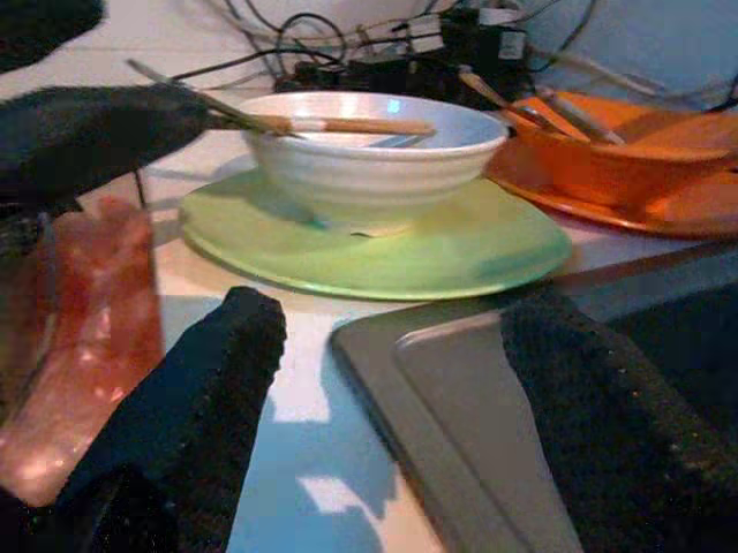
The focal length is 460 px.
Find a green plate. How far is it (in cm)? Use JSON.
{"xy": [486, 242], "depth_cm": 27.1}
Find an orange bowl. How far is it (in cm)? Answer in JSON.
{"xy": [641, 172], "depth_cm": 30.5}
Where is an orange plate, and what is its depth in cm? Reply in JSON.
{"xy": [700, 212], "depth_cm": 32.5}
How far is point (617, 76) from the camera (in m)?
0.537
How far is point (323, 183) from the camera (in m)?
0.229
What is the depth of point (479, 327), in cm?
21.1
